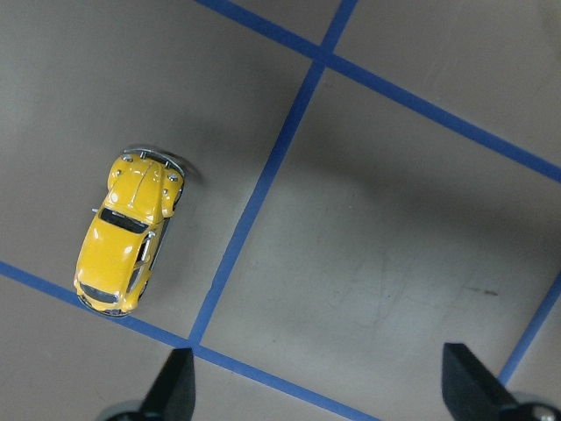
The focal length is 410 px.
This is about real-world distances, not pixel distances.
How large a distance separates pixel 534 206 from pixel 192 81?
266 mm

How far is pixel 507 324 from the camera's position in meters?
0.32

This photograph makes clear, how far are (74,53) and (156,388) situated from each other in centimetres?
25.3

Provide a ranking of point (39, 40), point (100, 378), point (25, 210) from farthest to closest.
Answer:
point (100, 378)
point (25, 210)
point (39, 40)

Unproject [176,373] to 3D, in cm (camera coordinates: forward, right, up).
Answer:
(12.7, -3.3, -5.0)

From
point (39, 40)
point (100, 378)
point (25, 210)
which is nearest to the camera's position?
point (39, 40)

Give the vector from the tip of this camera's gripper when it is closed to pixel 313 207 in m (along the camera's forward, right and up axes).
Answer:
(0.141, 0.010, 0.061)

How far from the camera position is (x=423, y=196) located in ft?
0.98

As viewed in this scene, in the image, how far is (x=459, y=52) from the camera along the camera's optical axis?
28.3cm

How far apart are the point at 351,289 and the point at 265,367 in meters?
0.09

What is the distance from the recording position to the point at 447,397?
14.2cm

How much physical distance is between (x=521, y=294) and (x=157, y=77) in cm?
31.7

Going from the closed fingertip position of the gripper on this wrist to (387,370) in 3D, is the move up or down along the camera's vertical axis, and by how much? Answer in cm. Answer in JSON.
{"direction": "down", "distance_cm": 6.9}

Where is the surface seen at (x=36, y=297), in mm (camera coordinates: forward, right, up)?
(312, -190, -66)

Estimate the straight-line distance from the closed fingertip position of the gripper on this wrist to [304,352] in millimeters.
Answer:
170

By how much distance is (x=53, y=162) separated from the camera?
0.29 meters

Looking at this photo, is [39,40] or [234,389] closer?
[39,40]

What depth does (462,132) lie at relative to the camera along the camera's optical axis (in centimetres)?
29.2

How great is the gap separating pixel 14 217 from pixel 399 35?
0.31 m

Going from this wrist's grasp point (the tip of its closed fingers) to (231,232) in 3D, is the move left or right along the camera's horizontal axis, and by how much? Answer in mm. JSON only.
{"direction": "left", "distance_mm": 51}

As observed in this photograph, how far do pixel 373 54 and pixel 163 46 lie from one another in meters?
0.15

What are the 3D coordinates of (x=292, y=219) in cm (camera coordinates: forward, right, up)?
(30.3, 0.7, -0.6)

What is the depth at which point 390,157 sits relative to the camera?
11.61 inches

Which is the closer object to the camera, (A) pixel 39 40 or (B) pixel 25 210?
(A) pixel 39 40

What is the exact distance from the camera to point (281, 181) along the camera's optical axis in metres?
0.30

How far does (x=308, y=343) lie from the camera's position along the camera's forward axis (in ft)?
1.05

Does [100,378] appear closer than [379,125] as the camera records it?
No
